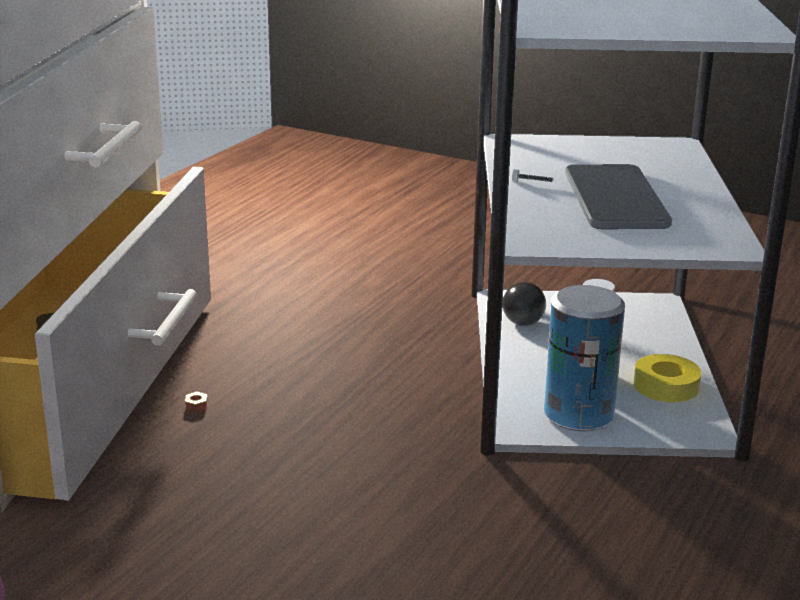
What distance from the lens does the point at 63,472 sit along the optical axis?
40.99 inches

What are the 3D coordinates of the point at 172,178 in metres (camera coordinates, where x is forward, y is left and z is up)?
(1.791, 0.322, 0.172)

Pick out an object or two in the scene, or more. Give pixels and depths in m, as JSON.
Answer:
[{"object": "nut", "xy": [196, 402], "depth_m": 1.202}, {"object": "phone", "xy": [617, 197], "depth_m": 1.172}]

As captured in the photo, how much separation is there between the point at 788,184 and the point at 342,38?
39.77 inches

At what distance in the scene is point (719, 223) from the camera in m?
1.139

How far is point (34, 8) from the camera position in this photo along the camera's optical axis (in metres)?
1.012

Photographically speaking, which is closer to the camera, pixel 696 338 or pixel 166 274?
pixel 166 274

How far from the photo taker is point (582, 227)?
112.6 cm

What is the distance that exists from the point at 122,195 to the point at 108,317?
28.6 cm

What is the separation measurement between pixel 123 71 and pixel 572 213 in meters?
0.447

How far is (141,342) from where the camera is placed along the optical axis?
1.195 m

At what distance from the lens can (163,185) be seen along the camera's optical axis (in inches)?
69.47

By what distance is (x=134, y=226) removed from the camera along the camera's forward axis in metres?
1.373

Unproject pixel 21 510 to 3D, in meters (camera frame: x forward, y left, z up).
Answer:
(1.057, 0.316, -0.176)

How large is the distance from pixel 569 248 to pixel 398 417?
0.802 feet

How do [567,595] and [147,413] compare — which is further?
[147,413]

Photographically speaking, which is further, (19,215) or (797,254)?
(797,254)

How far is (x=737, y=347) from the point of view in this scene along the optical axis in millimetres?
1341
